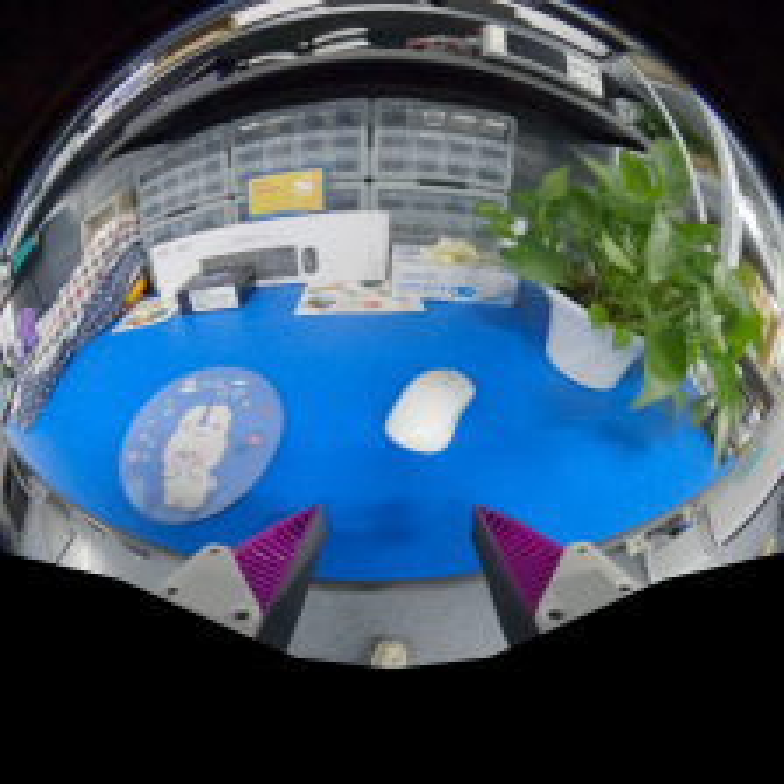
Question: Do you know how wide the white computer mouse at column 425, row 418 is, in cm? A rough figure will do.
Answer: around 6 centimetres

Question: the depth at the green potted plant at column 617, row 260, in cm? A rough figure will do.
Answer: around 19 centimetres

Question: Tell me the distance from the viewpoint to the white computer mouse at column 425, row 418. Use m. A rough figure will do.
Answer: around 0.27 metres

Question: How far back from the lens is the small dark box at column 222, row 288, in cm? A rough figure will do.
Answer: around 45 centimetres

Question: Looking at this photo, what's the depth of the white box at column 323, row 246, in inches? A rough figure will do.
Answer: around 20 inches

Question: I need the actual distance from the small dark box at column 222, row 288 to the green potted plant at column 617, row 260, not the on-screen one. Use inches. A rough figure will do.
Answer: around 22 inches

